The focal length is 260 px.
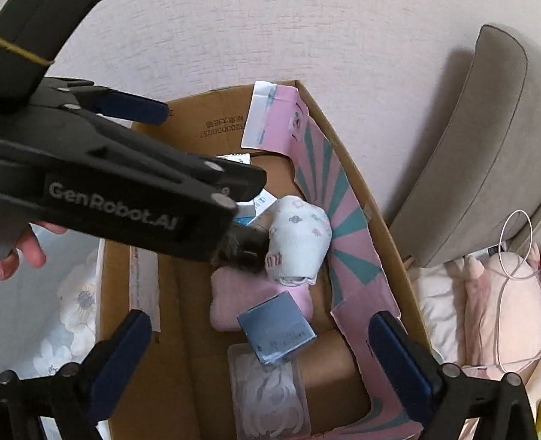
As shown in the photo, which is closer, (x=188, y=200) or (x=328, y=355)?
(x=188, y=200)

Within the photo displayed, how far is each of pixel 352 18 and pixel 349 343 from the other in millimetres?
312

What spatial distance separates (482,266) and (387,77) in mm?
393

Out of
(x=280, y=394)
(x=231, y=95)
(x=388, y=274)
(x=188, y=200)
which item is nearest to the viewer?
(x=188, y=200)

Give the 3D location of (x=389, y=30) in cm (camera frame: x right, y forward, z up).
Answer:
(13.7, 22.0, 21.8)

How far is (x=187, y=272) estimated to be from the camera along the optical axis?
23.2 cm

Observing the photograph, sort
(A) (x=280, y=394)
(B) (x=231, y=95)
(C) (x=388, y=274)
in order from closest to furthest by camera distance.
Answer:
(C) (x=388, y=274), (A) (x=280, y=394), (B) (x=231, y=95)

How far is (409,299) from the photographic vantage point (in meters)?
0.12

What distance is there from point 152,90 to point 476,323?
61.4 cm

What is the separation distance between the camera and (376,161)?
0.40 m

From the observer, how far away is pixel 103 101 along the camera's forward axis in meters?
0.15

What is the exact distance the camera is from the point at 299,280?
175 mm

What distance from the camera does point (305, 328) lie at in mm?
150

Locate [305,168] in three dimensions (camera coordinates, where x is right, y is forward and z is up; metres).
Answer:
(0.034, 0.251, 0.050)

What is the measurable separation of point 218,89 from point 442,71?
0.30 m

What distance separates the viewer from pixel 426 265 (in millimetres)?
438

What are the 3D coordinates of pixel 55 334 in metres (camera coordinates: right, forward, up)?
(-0.236, 0.195, -0.122)

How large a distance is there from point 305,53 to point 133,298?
277mm

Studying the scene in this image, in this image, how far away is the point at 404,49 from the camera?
240 millimetres

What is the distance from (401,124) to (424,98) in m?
0.06

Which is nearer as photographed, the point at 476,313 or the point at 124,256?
the point at 124,256

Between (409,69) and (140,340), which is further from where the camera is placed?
(409,69)

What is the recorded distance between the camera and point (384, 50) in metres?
0.24
